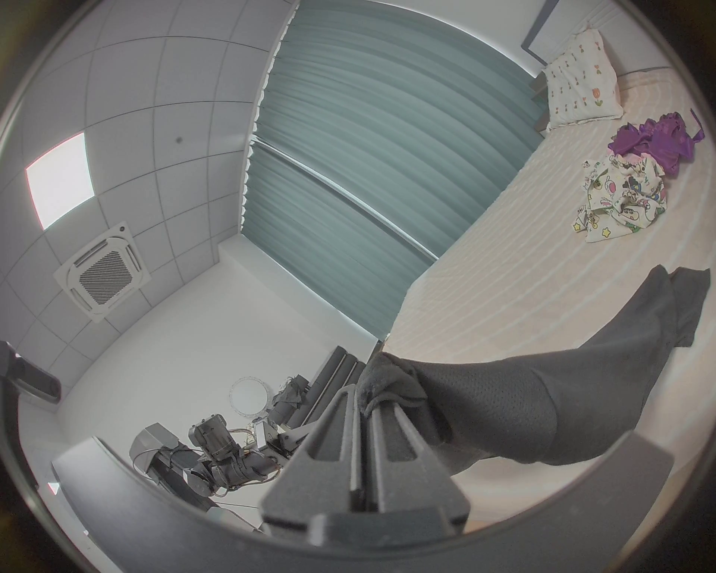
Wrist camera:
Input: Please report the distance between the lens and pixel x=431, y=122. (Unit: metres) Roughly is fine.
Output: Depth: 1.17 metres.
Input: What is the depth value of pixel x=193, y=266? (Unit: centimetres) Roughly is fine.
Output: It's about 235 centimetres away.
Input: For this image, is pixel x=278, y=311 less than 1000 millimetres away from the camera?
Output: no
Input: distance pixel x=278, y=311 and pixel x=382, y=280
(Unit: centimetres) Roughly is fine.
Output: approx 162 centimetres
